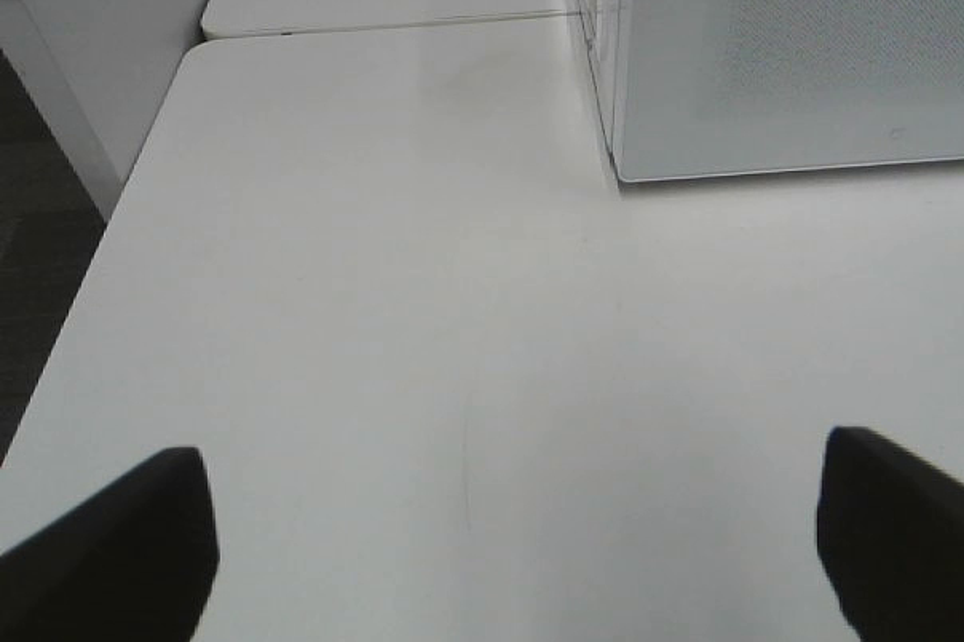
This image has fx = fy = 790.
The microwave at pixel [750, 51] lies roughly 386 millimeters from the fingertips.
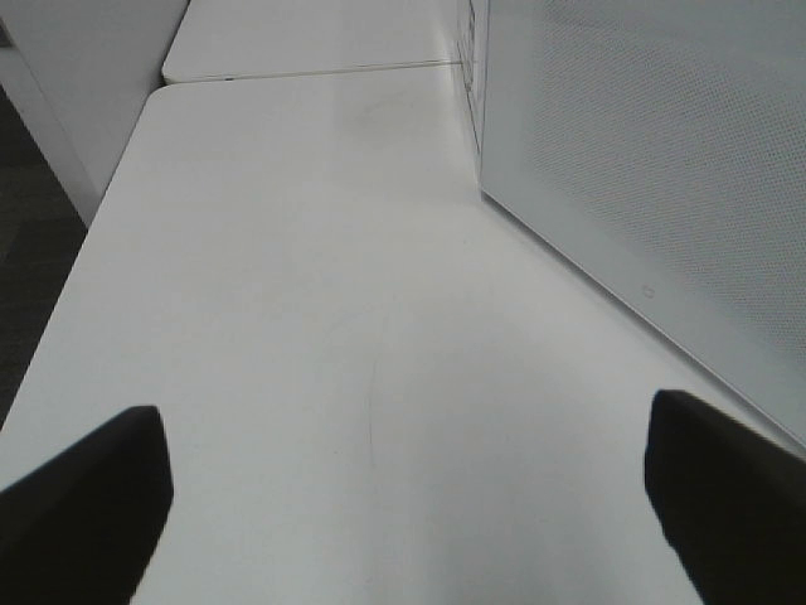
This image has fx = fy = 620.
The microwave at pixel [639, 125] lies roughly 288 millimeters from the fingertips.
